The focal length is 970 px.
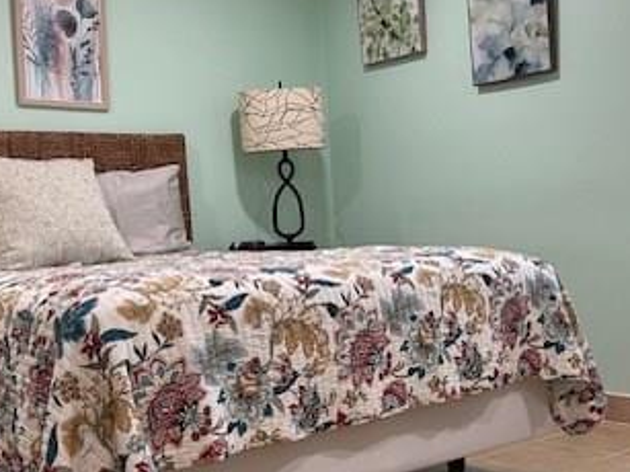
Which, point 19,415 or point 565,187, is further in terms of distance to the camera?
point 565,187

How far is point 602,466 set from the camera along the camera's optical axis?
10.2 feet

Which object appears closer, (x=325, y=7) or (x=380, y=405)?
(x=380, y=405)

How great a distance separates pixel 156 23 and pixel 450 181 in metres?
1.53

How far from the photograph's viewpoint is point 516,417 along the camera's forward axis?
2756 millimetres

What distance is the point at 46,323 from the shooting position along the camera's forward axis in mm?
2018

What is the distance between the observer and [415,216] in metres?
4.57

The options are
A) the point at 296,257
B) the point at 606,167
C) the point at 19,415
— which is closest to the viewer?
the point at 19,415

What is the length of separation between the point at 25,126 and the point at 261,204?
1.27m

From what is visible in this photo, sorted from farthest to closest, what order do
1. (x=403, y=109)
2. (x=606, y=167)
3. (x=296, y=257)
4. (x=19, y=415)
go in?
(x=403, y=109), (x=606, y=167), (x=296, y=257), (x=19, y=415)

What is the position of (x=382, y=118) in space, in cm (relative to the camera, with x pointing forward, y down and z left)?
(471, -57, -33)

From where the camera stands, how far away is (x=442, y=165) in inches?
174

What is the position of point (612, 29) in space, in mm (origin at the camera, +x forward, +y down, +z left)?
(3665, -782, -1129)

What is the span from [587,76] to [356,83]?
140 centimetres

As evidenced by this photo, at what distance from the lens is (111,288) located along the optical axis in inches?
79.7

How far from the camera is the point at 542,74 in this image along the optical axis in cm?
392

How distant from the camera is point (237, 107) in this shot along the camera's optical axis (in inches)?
187

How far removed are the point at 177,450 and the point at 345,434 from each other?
1.72 ft

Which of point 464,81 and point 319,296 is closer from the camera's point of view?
point 319,296

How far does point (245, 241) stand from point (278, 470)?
2641 mm

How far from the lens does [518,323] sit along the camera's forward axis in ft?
8.86

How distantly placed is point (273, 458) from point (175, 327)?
1.40 feet

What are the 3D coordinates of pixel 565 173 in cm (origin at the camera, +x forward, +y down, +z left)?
(388, -25, -101)
